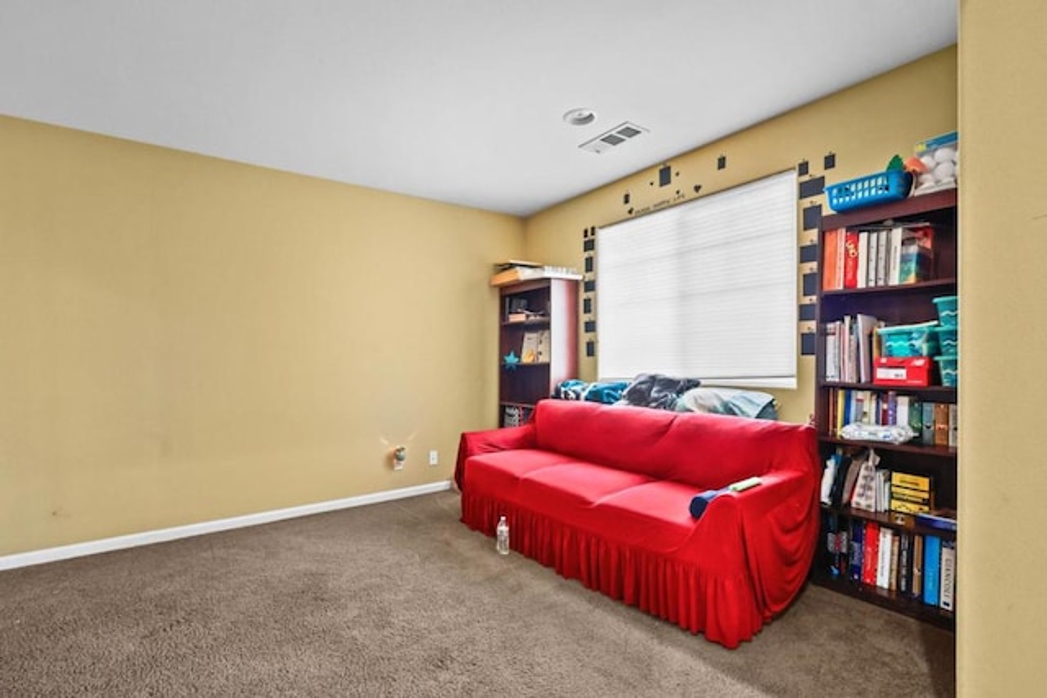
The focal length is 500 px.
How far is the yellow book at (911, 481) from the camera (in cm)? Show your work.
Edge pixels: (890, 477), (930, 485)
Actual size ≈ 18.3 cm
Apparent size = √((930 − 890)² + (485 − 477)²) = 41 px
Distance = focal length × actual size ÷ apparent size = 500 × 18.3 ÷ 41 = 223.2 cm
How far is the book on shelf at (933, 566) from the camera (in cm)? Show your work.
Edge pixels: (933, 535), (930, 604)
Actual size ≈ 29.6 cm
Apparent size = √((933 − 930)² + (604 − 535)²) = 69 px
Distance = focal length × actual size ÷ apparent size = 500 × 29.6 ÷ 69 = 214.5 cm
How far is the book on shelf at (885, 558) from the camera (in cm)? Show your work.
Edge pixels: (886, 528), (882, 588)
Actual size ≈ 27.8 cm
Apparent size = √((886 − 882)² + (588 − 528)²) = 60 px
Distance = focal length × actual size ÷ apparent size = 500 × 27.8 ÷ 60 = 231.7 cm
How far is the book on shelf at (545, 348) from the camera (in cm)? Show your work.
Edge pixels: (544, 329), (544, 363)
Actual size ≈ 29.5 cm
Apparent size = 363 − 329 = 34 px
Distance = focal length × actual size ÷ apparent size = 500 × 29.5 ÷ 34 = 433.8 cm
